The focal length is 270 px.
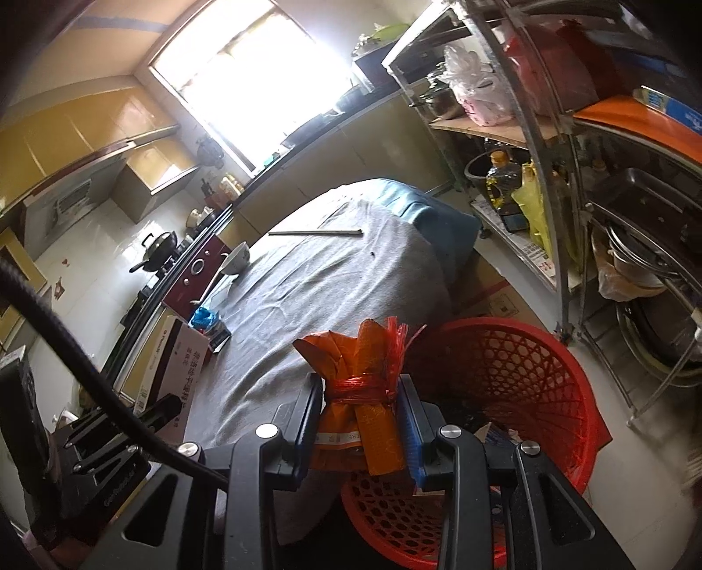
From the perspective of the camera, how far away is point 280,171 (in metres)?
1.482

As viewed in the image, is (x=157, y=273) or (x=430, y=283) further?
(x=157, y=273)

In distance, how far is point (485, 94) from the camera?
1.225ft

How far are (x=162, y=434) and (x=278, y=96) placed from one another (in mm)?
2355

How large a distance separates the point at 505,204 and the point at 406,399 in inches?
32.31

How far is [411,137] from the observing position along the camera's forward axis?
132.0 cm

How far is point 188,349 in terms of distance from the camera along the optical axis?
19.7 cm

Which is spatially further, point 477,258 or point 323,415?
point 477,258

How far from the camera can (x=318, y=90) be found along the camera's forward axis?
5.234ft

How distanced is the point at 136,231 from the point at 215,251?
838 mm

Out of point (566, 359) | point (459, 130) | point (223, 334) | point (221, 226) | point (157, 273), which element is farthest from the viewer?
point (221, 226)

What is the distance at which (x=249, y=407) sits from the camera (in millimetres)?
297

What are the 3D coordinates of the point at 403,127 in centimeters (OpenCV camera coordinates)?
(27.5, -105.0, 128.4)

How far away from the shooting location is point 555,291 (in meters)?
0.565

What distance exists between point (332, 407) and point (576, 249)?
0.642 meters

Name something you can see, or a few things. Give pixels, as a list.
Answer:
- red mesh basket (518, 377)

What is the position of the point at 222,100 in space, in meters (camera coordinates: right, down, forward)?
(-1.113, -1.750, 1.545)

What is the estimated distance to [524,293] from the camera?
2.714 ft
